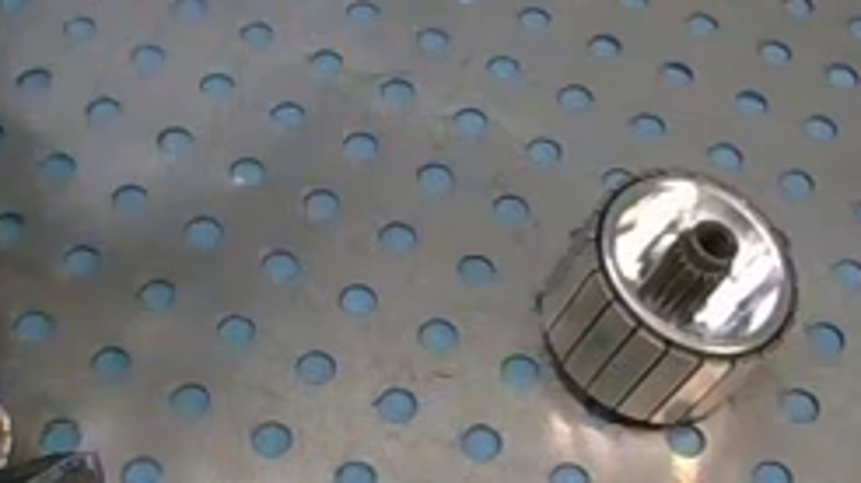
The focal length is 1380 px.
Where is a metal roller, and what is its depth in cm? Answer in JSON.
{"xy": [666, 299], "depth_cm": 21.2}
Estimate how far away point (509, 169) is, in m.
0.252
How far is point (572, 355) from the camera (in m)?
0.224
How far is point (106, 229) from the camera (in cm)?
23.8
